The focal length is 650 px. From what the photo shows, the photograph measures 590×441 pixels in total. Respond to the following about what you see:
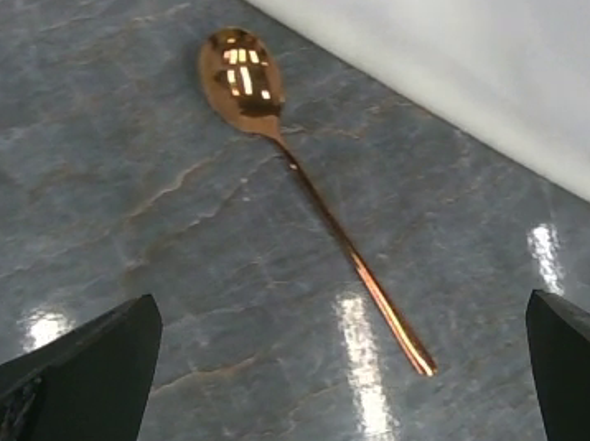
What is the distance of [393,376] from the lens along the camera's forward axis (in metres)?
0.344

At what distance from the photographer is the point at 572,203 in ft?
1.240

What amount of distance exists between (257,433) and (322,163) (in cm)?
14.4

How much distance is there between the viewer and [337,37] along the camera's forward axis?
353mm

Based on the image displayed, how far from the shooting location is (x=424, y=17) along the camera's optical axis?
0.367 meters

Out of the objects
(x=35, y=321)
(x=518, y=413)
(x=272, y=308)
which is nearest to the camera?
(x=35, y=321)

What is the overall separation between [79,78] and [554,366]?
0.897 ft

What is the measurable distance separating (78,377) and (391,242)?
10.18 inches

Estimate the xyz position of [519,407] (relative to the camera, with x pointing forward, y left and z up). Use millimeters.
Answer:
(358, -129, -107)

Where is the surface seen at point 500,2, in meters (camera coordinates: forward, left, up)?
(0.379, -0.123, 0.131)

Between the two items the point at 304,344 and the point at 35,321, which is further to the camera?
the point at 304,344

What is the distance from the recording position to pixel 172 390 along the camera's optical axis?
1.053 ft

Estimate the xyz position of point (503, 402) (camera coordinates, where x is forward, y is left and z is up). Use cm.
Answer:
(35.6, -11.8, -10.3)

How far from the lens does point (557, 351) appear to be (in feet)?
0.409

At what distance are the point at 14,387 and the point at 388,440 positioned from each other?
10.94 inches

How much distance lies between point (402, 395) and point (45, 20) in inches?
10.38

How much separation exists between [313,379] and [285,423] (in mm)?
26

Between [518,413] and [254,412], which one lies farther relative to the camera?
[518,413]

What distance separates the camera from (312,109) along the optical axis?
350 millimetres

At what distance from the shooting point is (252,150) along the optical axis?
34.1 centimetres

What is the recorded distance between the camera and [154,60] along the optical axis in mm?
335

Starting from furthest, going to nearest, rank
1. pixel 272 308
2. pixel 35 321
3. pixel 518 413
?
pixel 518 413 > pixel 272 308 > pixel 35 321

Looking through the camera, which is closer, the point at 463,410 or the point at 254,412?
the point at 254,412
